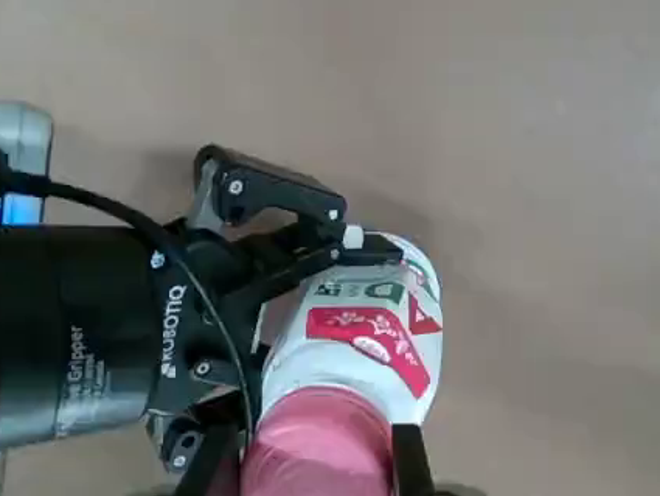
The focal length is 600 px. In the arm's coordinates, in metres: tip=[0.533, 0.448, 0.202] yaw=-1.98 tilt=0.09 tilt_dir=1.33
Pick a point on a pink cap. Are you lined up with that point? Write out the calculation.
Pink cap: pixel (316, 476)
Spot straight below the gripper: (318, 448)
Error right in the image: about 0.000 m
Error up in the image: about -0.003 m
Image right, in the arm's axes = (cos(yaw), sin(yaw)) = (cos(-1.98), sin(-1.98)) = (-0.398, -0.917)
Image up, in the arm's axes = (-sin(yaw), cos(yaw)) = (0.917, -0.398)
Move = error right * image right + error up * image up = 0.000 * (-0.398, -0.917) + (-0.003) * (0.917, -0.398) = (-0.003, 0.001) m
New position = tip + move = (0.533, 0.448) + (-0.003, 0.001) = (0.530, 0.449) m
Distance to move = sqrt((-0.003)^2 + 0.001^2) = 0.003 m
Lined up (within 0.02 m)? 0.003 < 0.02, so yes
